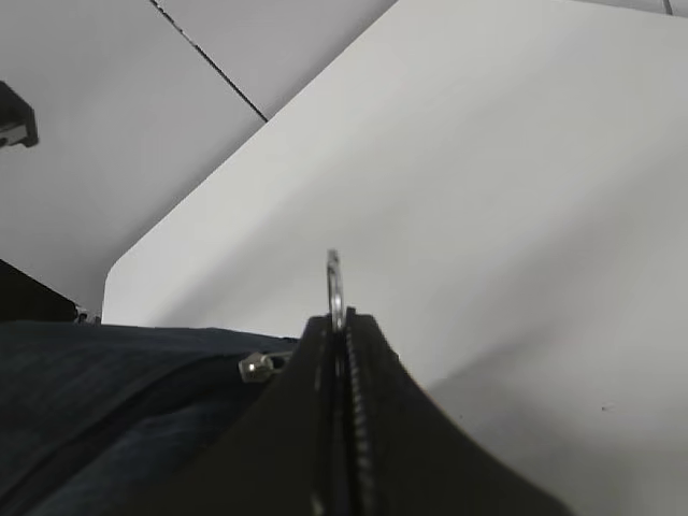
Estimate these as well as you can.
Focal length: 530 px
Question: How far away does the spot at [301, 297] sit from the point where this was shot? Answer in a sentence.
Answer: From the lens, the spot at [301, 297] is about 18.2in away.

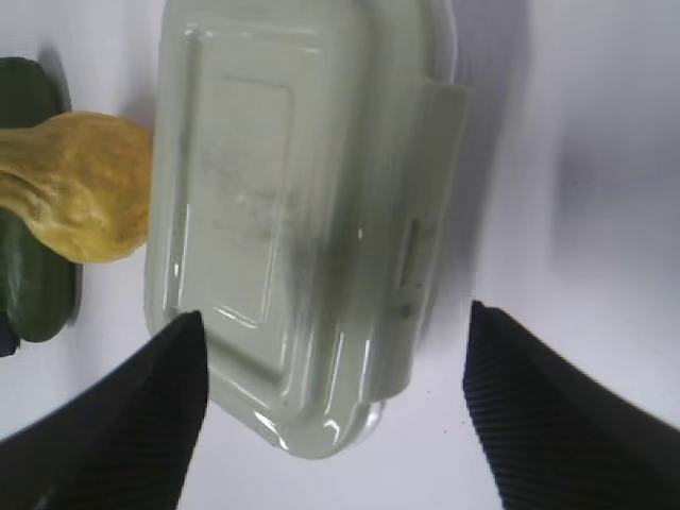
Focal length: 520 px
Question: How far away does the spot at [30, 301] sit from the point where this was shot? Answer in a sentence.
Answer: From the lens, the spot at [30, 301] is about 12.6in away.

